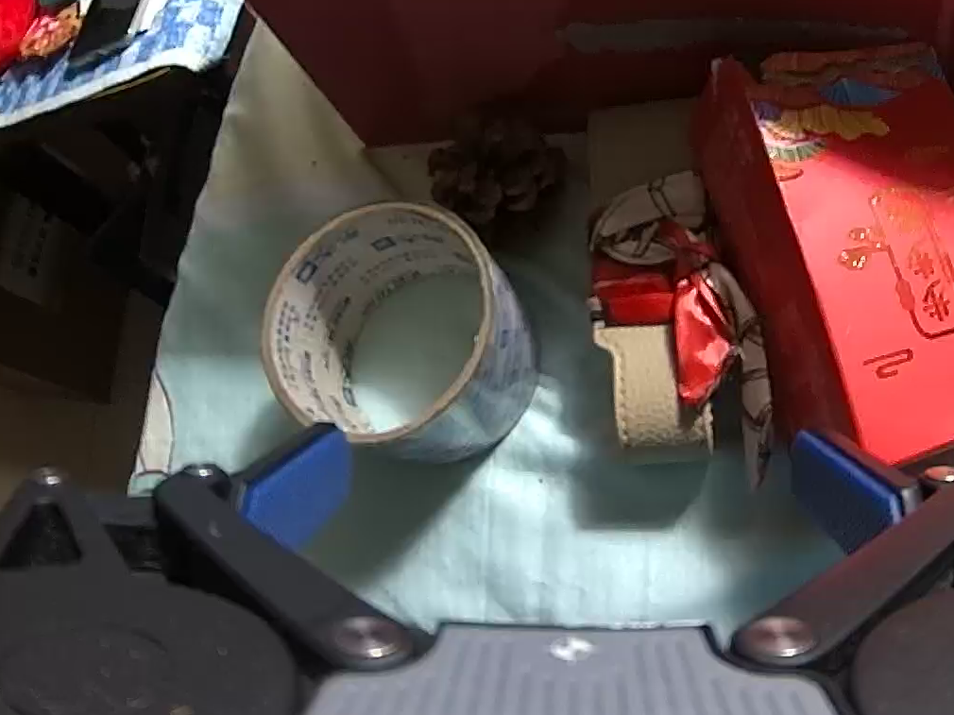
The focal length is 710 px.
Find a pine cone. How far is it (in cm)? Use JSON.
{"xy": [498, 171], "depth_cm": 25.7}
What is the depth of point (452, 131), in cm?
30.0
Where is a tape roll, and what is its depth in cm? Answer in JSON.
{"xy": [398, 327], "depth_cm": 28.1}
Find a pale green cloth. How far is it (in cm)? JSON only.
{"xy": [554, 529], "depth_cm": 23.6}
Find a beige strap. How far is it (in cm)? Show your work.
Pixel: (654, 388)
Endpoints: (641, 326), (672, 459)
Size in pixels = sqrt((672 - 641)^2 + (459 - 326)^2) = 137 px
True size ≈ 4.4 cm
Depth = focal length * true size / size in pixels = 710 * 4.4 / 137 = 22.8 cm
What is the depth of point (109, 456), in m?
1.145
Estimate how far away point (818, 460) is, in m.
0.120
